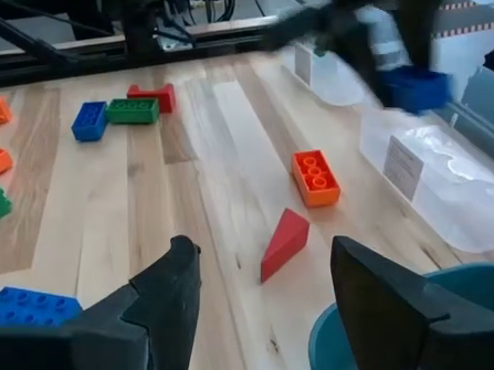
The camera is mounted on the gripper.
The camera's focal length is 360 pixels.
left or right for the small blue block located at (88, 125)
left
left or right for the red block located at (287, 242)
right
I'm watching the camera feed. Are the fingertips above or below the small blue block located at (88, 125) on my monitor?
below
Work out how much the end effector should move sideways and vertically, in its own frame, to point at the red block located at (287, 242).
right: 36 mm, down: 84 mm
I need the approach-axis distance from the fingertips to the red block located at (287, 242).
167 mm
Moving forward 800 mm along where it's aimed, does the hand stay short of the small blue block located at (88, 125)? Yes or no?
no
